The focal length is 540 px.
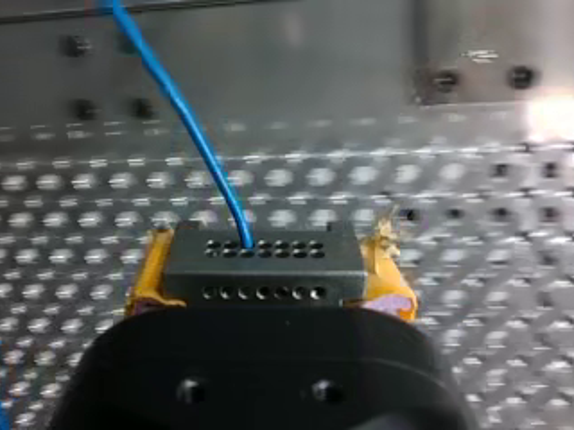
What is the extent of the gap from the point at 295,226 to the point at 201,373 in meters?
0.190

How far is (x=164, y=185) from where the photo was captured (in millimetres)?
266

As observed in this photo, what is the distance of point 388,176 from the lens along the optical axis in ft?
0.827

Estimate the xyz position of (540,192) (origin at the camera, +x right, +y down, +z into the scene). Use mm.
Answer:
(112, -10, 245)

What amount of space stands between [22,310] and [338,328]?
0.263 m

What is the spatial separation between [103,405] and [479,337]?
8.98 inches

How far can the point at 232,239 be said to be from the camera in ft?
0.411

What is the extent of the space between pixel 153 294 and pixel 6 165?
0.663ft

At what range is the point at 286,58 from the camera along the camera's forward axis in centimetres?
24.6

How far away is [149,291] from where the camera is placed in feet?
0.384

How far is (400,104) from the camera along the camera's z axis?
0.803 feet

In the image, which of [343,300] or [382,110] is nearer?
[343,300]

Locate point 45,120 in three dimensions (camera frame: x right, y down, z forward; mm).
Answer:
(-122, -48, 267)

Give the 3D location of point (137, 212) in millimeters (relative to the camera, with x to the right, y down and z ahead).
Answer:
(-77, -1, 272)

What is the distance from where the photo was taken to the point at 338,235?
0.128 metres

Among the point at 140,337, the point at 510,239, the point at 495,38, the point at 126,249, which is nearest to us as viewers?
the point at 140,337

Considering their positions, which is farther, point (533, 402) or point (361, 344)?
point (533, 402)

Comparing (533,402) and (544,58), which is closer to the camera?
(544,58)

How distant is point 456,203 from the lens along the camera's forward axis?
251 millimetres

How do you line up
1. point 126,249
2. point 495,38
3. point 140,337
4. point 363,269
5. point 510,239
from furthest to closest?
point 126,249
point 510,239
point 495,38
point 363,269
point 140,337

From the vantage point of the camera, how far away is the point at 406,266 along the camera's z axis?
0.853 feet

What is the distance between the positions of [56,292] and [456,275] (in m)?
0.208

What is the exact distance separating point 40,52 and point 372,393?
25.2 centimetres
